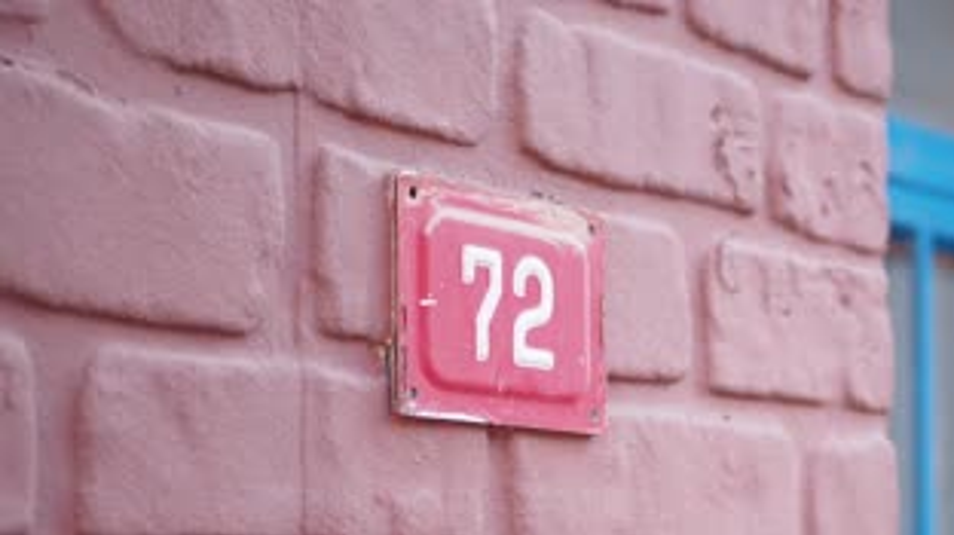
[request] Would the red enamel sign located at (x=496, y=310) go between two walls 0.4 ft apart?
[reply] Nope
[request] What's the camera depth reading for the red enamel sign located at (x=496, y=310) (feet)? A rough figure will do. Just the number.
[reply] 5
